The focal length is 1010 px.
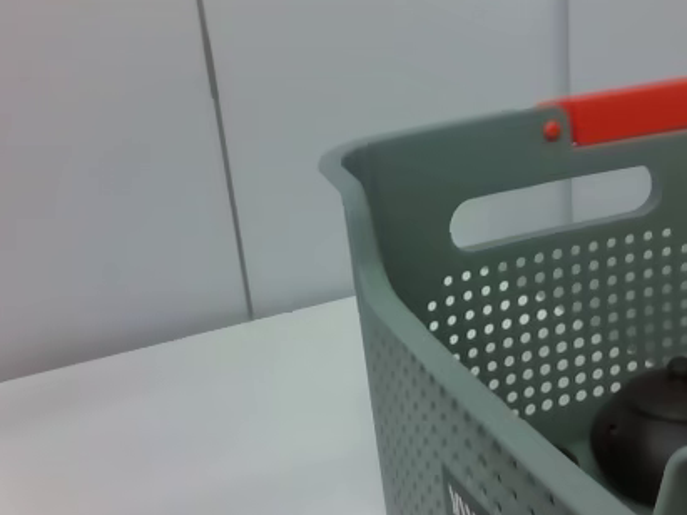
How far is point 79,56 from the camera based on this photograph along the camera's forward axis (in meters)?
0.67

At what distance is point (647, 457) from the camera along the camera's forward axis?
46.8 centimetres

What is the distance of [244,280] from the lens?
0.76 meters

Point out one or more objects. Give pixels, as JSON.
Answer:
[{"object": "bin", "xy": [567, 437]}]

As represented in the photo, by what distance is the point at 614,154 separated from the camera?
496 mm

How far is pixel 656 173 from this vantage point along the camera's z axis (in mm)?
506

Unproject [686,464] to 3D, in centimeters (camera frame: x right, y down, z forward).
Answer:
(6.7, 4.0, 19.3)

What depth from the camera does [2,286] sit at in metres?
0.71

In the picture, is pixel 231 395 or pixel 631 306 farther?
pixel 231 395

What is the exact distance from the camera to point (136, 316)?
742 millimetres

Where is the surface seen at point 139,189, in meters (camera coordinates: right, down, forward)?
(-0.140, -0.046, 0.713)

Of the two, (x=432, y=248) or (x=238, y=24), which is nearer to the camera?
(x=432, y=248)

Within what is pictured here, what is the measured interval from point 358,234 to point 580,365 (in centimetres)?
19.7

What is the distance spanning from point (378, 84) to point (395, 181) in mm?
295

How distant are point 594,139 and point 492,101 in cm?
28.6

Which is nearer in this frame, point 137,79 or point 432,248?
point 432,248

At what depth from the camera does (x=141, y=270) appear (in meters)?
0.73

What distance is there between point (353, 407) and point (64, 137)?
0.26 m
